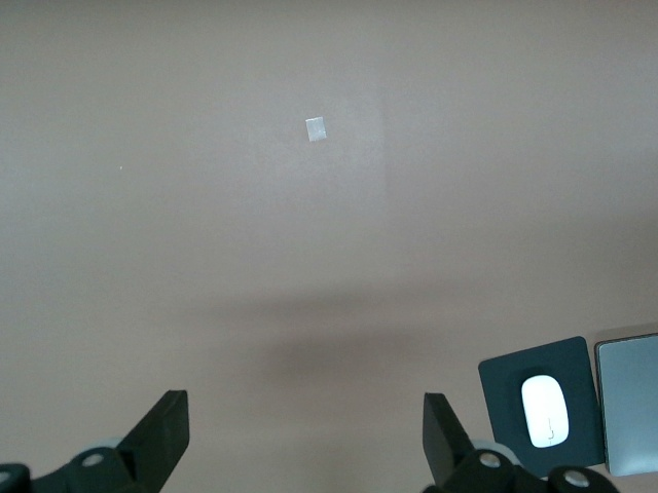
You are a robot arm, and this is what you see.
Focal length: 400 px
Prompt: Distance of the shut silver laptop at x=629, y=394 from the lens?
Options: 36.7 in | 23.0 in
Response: 23.0 in

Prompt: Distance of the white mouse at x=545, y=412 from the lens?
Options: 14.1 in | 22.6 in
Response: 22.6 in

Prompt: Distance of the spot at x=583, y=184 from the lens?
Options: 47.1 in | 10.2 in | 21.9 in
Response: 21.9 in

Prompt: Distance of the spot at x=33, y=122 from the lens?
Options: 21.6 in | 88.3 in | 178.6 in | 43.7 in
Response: 21.6 in

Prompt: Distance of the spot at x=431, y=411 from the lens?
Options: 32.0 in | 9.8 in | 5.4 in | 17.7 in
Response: 5.4 in

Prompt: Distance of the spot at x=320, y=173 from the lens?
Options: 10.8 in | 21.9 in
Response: 21.9 in

